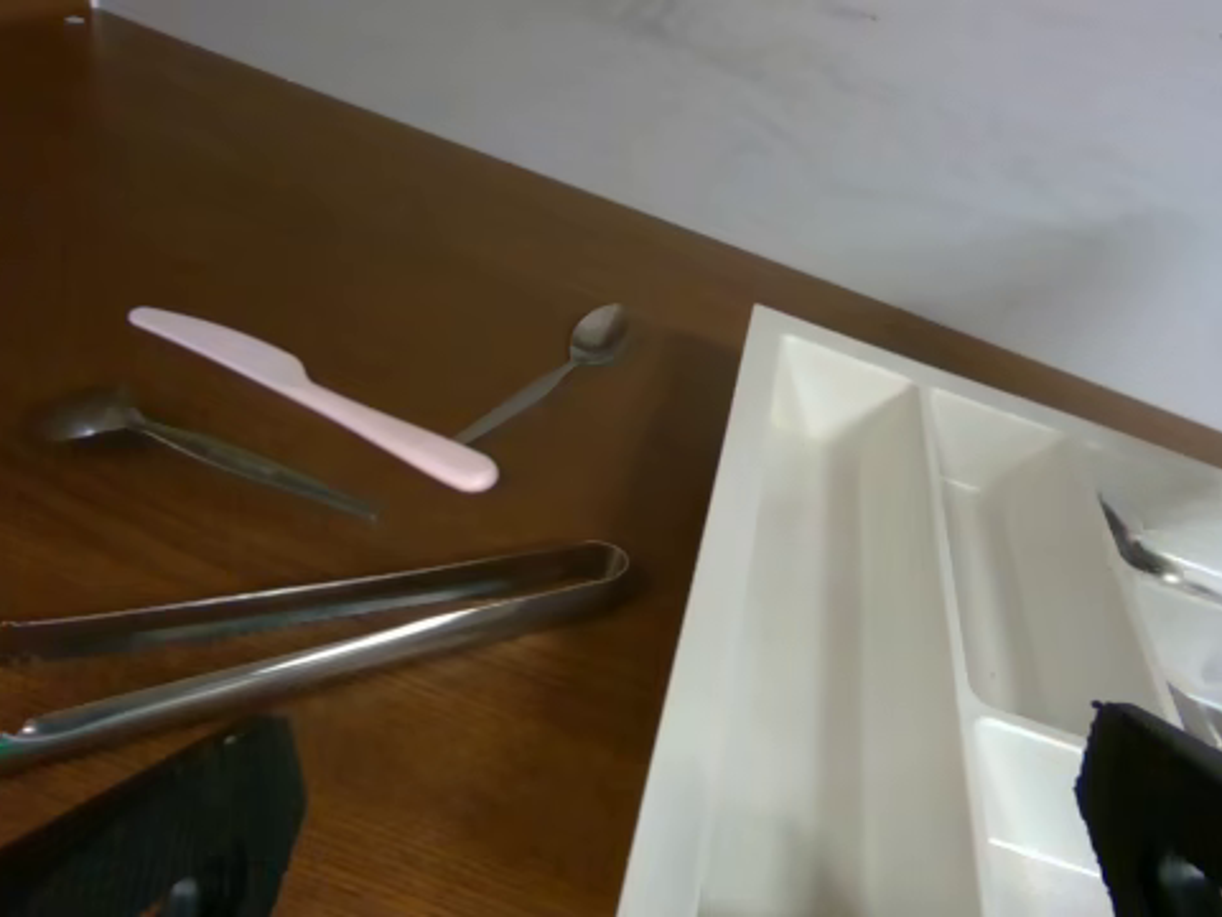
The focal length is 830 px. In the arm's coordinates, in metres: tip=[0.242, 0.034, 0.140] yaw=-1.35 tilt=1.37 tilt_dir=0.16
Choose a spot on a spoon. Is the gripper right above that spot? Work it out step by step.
Spoon: pixel (602, 329)
Where the gripper would land: below the picture
Offset right in the picture ≈ -0.010 m
Offset up in the picture ≈ 0.355 m
Picture right, in the arm's axes = (cos(yaw), sin(yaw)) = (cos(-1.35), sin(-1.35)) = (0.219, -0.976)
Picture up, in the arm's axes = (-sin(yaw), cos(yaw)) = (0.976, 0.219)
Move = offset right × picture right + offset up × picture up = -0.010 × (0.219, -0.976) + 0.355 × (0.976, 0.219) = (0.344, 0.088) m
New position = tip + move = (0.242, 0.034) + (0.344, 0.088) = (0.586, 0.122) m
Distance to move = √(0.344² + 0.088²) = 0.355 m
Lined up (within 0.02 m)? 0.355 ≥ 0.02, so no
